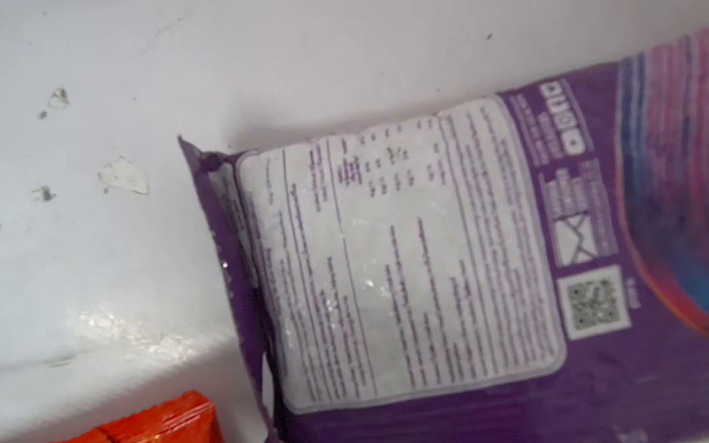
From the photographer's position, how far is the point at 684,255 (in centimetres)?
8.6

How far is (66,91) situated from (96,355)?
2.62 inches

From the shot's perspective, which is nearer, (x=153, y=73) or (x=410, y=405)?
(x=410, y=405)

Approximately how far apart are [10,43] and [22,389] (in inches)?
3.44

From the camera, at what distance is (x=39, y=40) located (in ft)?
0.38

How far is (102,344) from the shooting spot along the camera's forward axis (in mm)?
121

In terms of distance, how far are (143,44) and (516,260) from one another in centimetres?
10.2

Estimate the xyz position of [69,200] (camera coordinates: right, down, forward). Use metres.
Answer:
(-0.076, -0.005, 0.118)

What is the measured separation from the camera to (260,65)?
11.7cm

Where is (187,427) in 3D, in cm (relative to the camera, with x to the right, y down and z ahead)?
(-4.2, 4.9, 10.7)

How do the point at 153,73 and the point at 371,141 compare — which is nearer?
the point at 371,141

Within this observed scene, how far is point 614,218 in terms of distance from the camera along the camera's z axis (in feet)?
0.29

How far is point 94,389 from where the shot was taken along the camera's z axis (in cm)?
12.1

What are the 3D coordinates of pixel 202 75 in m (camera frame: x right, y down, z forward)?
(-0.039, -0.034, 0.117)

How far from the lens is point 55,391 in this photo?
121mm

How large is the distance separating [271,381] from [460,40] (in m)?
0.09

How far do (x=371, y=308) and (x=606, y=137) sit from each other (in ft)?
0.18

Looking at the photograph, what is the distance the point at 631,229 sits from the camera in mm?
87

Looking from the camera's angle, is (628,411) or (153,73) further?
(153,73)

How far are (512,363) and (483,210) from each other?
0.03 m

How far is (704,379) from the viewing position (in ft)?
0.28
